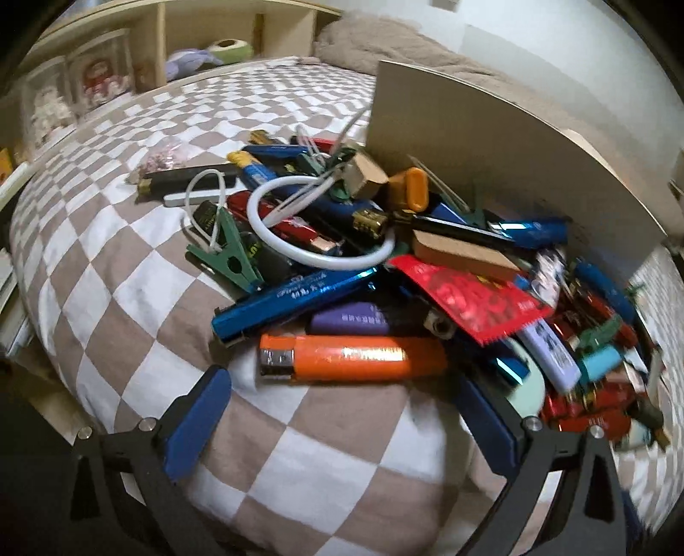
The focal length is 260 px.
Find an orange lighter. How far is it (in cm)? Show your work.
Pixel: (298, 358)
Endpoints: (353, 336), (353, 381)
Size in the image = 381 - 336 = 45 px
True size ~ 1.9 cm
Distance = focal length * true size / size in the image = 260 * 1.9 / 45 = 11.0 cm
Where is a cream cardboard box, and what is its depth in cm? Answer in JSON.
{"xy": [530, 168], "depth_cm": 14.2}
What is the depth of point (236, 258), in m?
0.122
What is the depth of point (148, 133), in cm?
23.0
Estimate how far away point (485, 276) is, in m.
0.116
